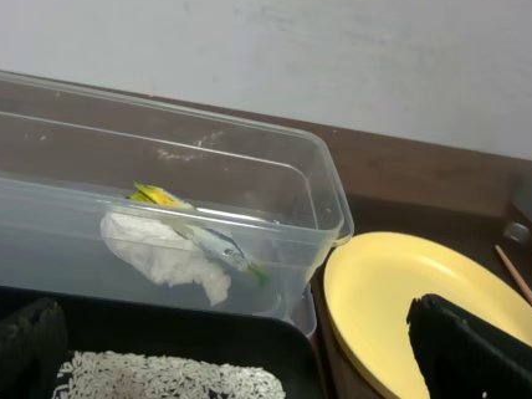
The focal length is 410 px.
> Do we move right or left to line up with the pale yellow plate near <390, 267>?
right
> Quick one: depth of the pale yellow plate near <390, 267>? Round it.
0.37 m
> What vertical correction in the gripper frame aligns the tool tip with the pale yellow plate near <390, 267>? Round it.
0.17 m down
